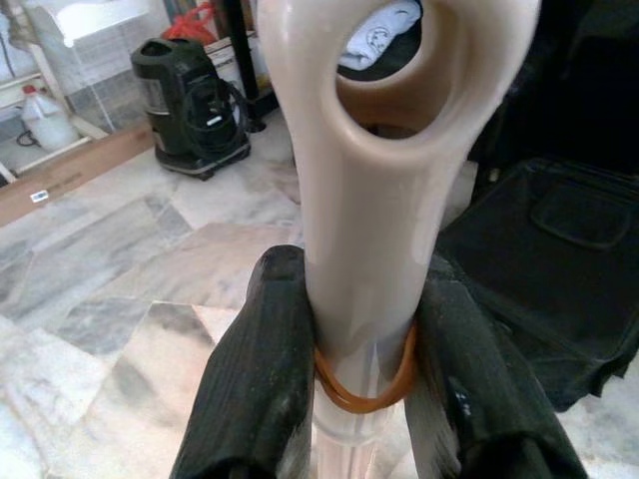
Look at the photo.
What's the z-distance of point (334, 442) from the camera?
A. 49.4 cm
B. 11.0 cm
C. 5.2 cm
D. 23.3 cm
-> B.
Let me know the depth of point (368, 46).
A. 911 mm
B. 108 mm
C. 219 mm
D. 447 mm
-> A.
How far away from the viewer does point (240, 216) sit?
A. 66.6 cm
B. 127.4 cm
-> B.
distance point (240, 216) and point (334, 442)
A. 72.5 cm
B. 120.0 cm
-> B.
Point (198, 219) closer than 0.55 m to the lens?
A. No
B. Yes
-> A.
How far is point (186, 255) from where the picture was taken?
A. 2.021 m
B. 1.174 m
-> B.
